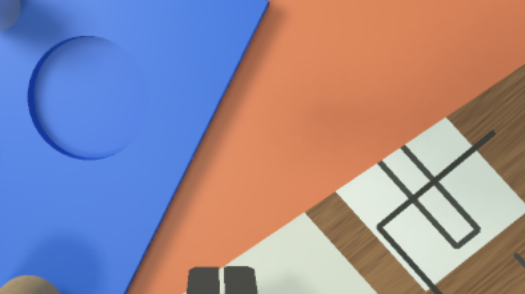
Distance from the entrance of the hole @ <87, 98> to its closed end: 0.5 centimeters
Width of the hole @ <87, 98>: 4.8 centimeters
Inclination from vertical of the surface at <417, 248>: 90 degrees
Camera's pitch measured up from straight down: 9 degrees
